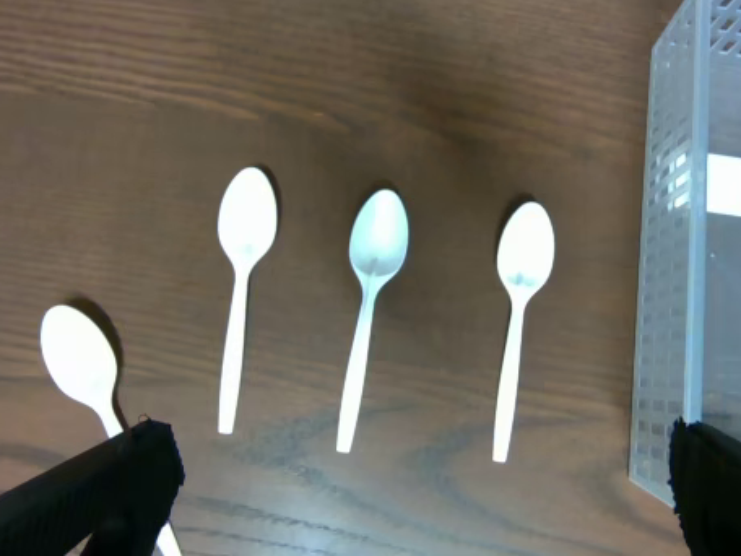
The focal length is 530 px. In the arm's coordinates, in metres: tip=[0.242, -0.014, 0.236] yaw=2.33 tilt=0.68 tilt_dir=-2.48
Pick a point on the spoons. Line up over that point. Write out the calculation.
Spoons: at (379, 238)
Going straight down, the gripper lands at: (384, 402)
Error right in the picture: about -0.006 m
Error up in the picture: about 0.104 m
Picture right, in the arm's axes = (cos(yaw), sin(yaw)) = (cos(2.33), sin(2.33)) = (-0.688, 0.725)
Picture up, in the arm's axes = (-sin(yaw), cos(yaw)) = (-0.725, -0.688)
Move = error right * picture right + error up * picture up = -0.006 * (-0.688, 0.725) + 0.104 * (-0.725, -0.688) = (-0.071, -0.076) m
Goal = tip + move = (0.242, -0.014) + (-0.071, -0.076) = (0.171, -0.090) m
Length of the move = sqrt((-0.071)^2 + (-0.076)^2) = 0.104 m
Lined up already (within 0.02 m)? 0.104 >= 0.02, so no
